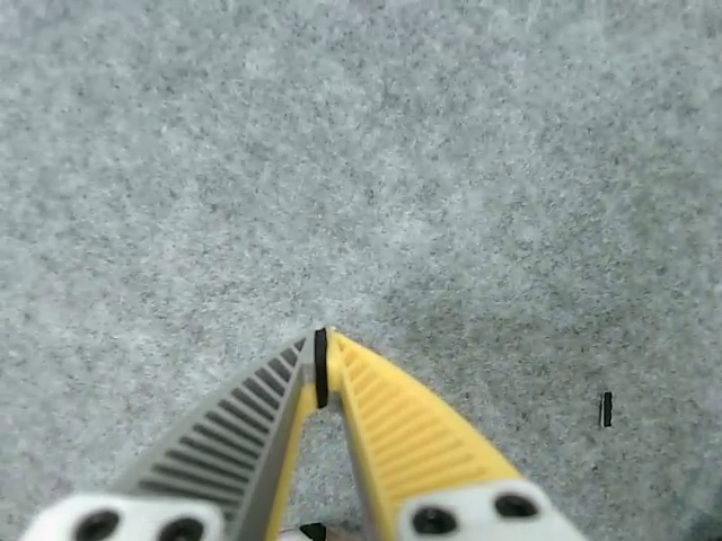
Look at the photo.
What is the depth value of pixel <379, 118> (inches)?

Close to 6.2 in.

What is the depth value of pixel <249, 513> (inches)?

Close to 3.0 in.

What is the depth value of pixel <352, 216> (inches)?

Close to 6.5 in.

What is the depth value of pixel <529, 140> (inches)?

Close to 6.3 in.

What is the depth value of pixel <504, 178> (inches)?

Close to 6.4 in.

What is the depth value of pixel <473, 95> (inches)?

Close to 6.2 in.

